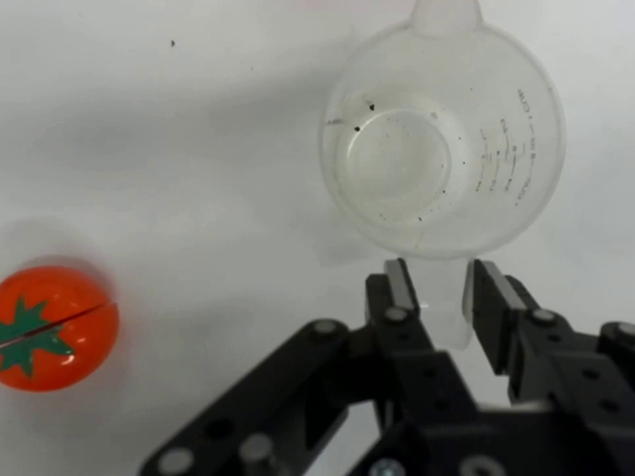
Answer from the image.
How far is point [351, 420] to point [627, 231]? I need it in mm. roughly 196mm
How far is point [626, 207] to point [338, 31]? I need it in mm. roughly 196mm
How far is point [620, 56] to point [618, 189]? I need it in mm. roughly 78mm
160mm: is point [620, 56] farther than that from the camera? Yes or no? yes
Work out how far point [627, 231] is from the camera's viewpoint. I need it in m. roughly 0.275m
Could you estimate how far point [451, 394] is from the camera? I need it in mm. roughly 91mm
